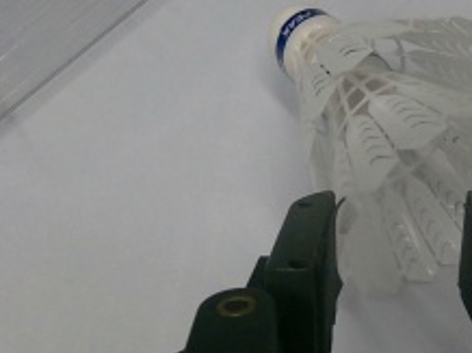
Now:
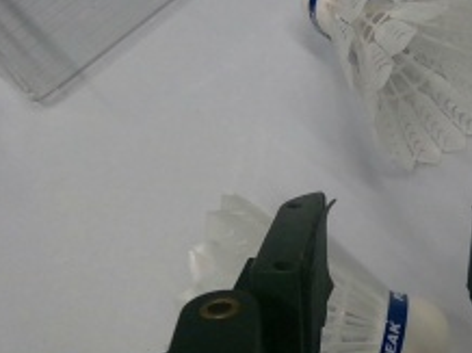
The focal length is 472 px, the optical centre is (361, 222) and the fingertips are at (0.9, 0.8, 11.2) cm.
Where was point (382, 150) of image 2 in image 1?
[362, 263]
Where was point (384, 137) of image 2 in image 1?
[364, 244]
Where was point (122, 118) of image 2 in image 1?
[53, 179]
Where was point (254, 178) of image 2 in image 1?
[203, 276]
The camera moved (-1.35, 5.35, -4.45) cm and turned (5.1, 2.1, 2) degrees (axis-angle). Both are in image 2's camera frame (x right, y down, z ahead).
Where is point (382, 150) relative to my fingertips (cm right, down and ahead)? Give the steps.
Same point in image 1: (362, 263)
Lens distortion: small
Corrected for the turn = (362, 263) rotated by (-5.1, -2.1, -2) degrees = (347, 306)
Shift in y = 306 - 150 = 156 px
Pixels from centre = 306 - 222 = 84 px
Depth = (focal length * move down - pixels from centre * move ahead) / shift = (472 * 5.35 - 84 * (-4.45)) / 156 = (2525.2 - (-373.8)) / 156 = 2899 / 156 = 18.6 cm
Right of the camera = (x - centre x) * depth / focal length = (382 - 361) * 18.6 / 472 = 0.8 cm
Down from the camera = (y - centre y) * depth / focal length = (150 - 222) * 18.6 / 472 = -2.8 cm
From the fingertips = (right, down, depth) - fingertips = (0.8, -2.8, 18.6) - (0.9, 0.8, 11.2) = (-0.1, -3.6, 7.4) cm
Would closing now pinch that exact spot? no
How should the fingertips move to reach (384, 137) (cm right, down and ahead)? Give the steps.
Same point in image 1: (364, 244)
Lens distortion: small
Corrected for the turn = (364, 244) rotated by (-5.1, -2.1, -2) degrees = (348, 287)
Shift in y = 287 - 137 = 150 px
Pixels from centre = 287 - 222 = 65 px
Depth = (focal length * move down - pixels from centre * move ahead) / shift = (472 * 5.35 - 65 * (-4.45)) / 150 = (2525.2 - (-289.25)) / 150 = 2814.45 / 150 = 18.8 cm
Right of the camera = (x - centre x) * depth / focal length = (384 - 361) * 18.8 / 472 = 0.9 cm
Down from the camera = (y - centre y) * depth / focal length = (137 - 222) * 18.8 / 472 = -3.4 cm
From the fingertips = (right, down, depth) - fingertips = (0.9, -3.4, 18.8) - (0.9, 0.8, 11.2) = (0.0, -4.2, 7.6) cm
Would closing now pinch that exact spot? no
